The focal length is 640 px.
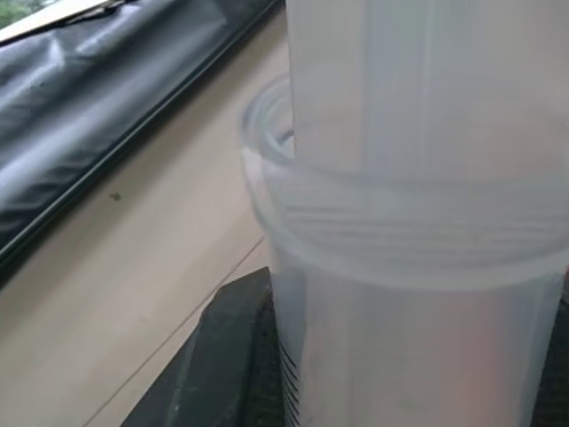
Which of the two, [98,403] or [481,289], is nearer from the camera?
[481,289]

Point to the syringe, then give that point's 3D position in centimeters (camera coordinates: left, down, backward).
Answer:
(420, 392), at (-1.6, 2.1, -7.2)

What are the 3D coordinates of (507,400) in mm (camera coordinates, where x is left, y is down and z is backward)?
(-27, 23, -74)

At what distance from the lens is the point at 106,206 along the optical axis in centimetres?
36.4

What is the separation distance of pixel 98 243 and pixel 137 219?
0.025 m

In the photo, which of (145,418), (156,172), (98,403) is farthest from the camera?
(156,172)

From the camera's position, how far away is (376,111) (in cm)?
7.1

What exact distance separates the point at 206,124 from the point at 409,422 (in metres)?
0.364

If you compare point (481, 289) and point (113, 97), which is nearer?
point (481, 289)

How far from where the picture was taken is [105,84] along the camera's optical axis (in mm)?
429

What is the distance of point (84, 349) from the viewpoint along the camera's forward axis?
0.287m

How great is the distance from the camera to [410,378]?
71mm

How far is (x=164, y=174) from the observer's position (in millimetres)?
383

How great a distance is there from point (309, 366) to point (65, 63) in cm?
41.2

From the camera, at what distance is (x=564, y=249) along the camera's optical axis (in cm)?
6.7

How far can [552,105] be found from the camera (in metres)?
0.070

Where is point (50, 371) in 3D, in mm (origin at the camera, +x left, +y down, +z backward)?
(100, 69, -279)

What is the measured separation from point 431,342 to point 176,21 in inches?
17.86
